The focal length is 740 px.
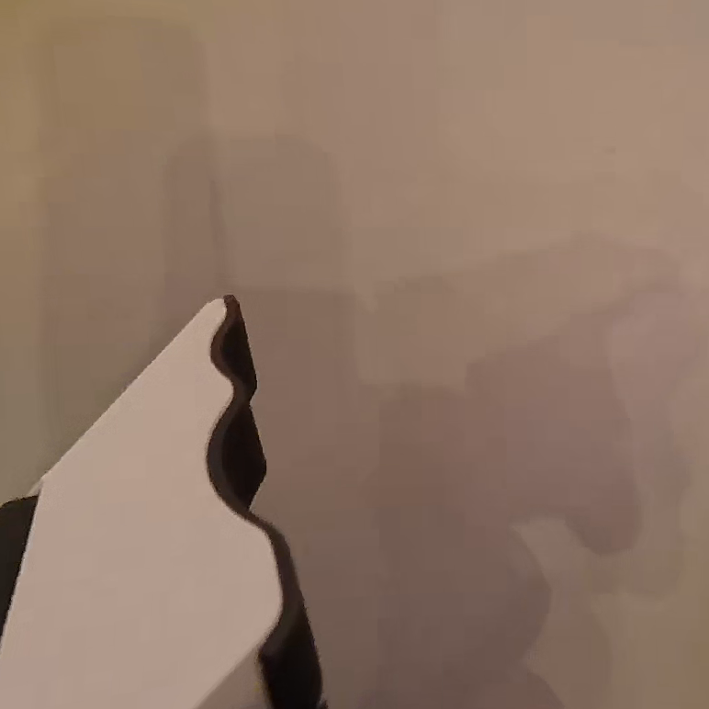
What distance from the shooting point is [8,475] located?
0.223 meters

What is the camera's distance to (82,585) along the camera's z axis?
0.082 meters

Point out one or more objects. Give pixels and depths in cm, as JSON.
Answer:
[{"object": "bare grey table", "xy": [511, 58], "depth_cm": 22.5}]

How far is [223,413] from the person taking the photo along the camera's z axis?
0.105m

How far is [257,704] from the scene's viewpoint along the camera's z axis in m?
0.072

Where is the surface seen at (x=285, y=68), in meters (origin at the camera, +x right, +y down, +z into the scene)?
(-0.018, -0.091, 0.249)

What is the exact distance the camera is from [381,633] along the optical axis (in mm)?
176

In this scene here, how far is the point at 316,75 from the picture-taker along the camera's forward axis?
244 millimetres

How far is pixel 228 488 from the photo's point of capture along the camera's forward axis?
10.1cm

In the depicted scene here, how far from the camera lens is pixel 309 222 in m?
0.225

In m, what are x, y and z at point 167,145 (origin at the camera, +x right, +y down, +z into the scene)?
(-0.053, -0.064, 0.251)
